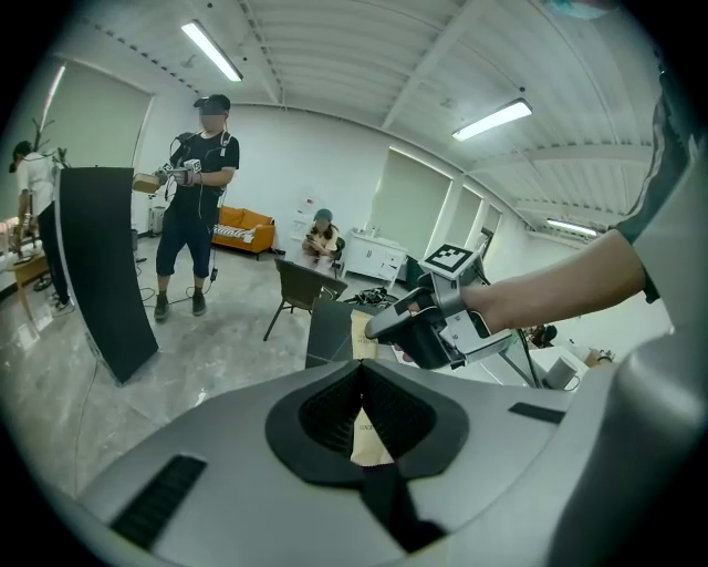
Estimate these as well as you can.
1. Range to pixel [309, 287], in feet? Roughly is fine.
3 feet.
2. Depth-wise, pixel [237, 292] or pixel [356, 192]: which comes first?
Pixel [237, 292].
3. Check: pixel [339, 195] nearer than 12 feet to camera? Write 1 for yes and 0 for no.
1
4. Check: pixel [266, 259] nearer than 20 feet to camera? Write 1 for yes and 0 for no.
1
